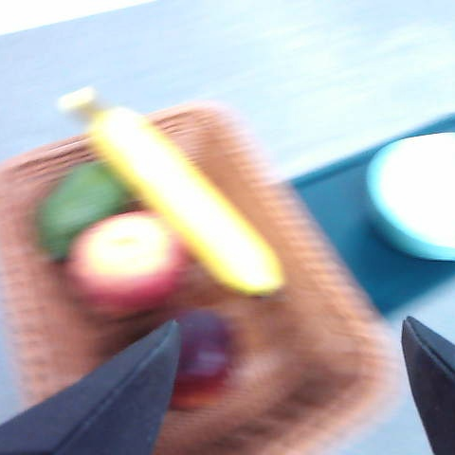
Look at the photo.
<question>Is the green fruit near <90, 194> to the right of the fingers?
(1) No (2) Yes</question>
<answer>(1)</answer>
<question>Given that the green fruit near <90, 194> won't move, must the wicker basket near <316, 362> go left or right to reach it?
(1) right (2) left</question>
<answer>(2)</answer>
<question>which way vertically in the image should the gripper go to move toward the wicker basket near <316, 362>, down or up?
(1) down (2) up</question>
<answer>(1)</answer>
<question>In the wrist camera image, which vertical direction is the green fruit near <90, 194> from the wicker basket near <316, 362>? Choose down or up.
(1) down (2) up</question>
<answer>(2)</answer>
